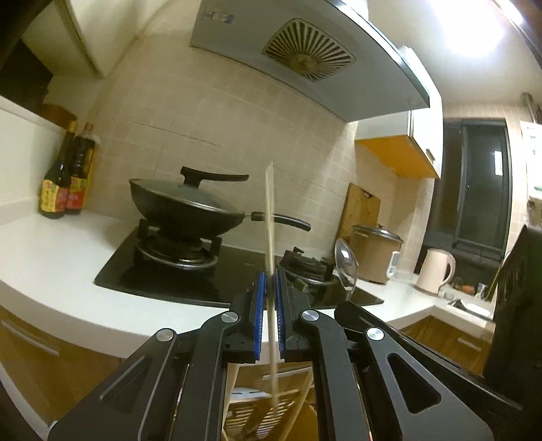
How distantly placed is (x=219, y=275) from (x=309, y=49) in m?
0.78

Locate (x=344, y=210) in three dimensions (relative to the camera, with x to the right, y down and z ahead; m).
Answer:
(0.400, -0.080, 1.074)

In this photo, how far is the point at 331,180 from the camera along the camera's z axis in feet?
3.33

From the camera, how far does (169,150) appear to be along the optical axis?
669mm

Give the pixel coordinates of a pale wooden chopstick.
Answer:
(269, 217)

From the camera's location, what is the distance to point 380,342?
60mm

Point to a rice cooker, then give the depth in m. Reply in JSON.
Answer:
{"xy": [376, 253], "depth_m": 0.819}

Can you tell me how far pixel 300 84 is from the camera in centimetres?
78.1

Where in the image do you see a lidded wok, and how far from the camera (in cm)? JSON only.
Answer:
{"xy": [185, 207], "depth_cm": 36.7}

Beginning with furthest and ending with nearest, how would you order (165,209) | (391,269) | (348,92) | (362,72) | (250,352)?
(391,269) > (348,92) > (362,72) > (165,209) > (250,352)

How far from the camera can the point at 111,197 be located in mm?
599

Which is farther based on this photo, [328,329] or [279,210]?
[279,210]

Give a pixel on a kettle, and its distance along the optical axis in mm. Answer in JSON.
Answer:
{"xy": [435, 271], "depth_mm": 819}

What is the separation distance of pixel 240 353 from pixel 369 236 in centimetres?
89.3

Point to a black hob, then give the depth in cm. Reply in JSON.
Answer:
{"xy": [176, 282], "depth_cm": 34.1}

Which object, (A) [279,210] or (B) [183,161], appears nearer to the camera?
(B) [183,161]

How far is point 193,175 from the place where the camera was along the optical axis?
0.49m

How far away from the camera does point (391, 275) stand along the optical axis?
0.82 metres

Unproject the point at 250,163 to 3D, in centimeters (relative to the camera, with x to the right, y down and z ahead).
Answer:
(-8.1, -25.1, 81.8)

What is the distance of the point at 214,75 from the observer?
667 millimetres

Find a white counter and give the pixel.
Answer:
(51, 268)

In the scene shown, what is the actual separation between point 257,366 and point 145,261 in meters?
0.30

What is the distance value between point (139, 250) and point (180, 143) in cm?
45.3
